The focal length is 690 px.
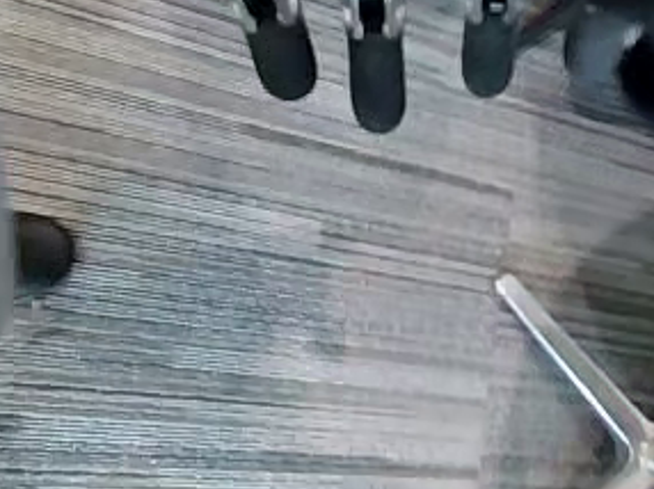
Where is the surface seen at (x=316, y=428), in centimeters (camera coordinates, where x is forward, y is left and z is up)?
(59.3, 0.6, -15.6)

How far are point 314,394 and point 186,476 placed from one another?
0.380ft

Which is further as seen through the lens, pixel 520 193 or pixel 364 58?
pixel 520 193

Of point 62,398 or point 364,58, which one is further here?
point 62,398

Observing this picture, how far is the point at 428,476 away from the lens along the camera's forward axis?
61.6 centimetres

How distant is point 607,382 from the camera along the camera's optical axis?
61.2 cm

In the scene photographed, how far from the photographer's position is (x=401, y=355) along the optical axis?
0.62m

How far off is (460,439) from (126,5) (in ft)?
1.52

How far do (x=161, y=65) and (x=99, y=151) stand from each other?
8.5 cm

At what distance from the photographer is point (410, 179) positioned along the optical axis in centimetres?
63.0

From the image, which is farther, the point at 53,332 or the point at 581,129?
the point at 581,129

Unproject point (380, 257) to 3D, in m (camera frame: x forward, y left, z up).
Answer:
(0.617, -0.050, -0.011)

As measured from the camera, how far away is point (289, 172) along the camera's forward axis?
1.965 ft

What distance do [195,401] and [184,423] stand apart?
19mm

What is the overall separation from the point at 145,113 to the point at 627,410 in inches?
19.31

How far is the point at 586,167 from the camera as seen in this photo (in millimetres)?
686

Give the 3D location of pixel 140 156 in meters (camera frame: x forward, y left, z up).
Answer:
(0.569, 0.141, 0.069)

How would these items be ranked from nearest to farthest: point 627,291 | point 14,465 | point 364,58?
point 364,58 → point 14,465 → point 627,291

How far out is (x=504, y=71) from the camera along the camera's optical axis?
0.17 m

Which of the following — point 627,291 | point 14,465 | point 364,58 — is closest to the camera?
point 364,58

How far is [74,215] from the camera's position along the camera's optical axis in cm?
55.4

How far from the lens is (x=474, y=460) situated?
629mm

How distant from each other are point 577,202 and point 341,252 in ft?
0.85
